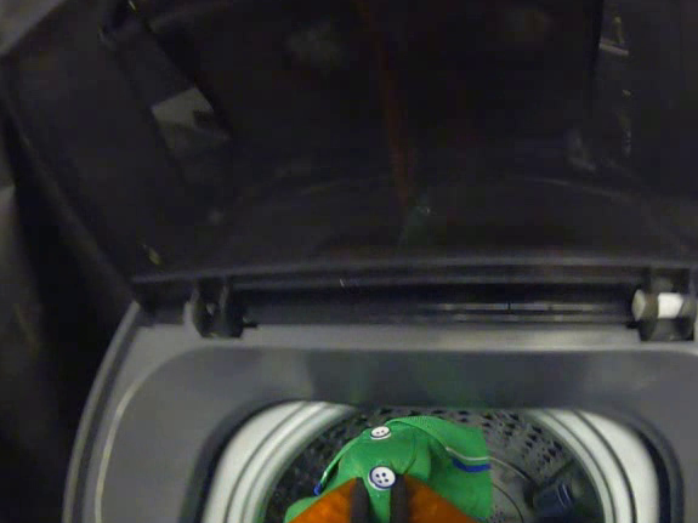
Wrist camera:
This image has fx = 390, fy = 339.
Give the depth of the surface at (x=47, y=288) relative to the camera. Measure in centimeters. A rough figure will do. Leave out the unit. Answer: 49
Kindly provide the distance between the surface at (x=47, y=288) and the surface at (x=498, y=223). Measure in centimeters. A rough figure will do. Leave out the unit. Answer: 64
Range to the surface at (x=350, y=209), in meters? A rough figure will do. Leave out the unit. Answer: 0.19
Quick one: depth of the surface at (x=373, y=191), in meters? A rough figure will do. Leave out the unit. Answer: 0.18
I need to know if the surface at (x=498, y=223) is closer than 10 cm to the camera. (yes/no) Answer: No.
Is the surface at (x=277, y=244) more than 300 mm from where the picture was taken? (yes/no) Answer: No.
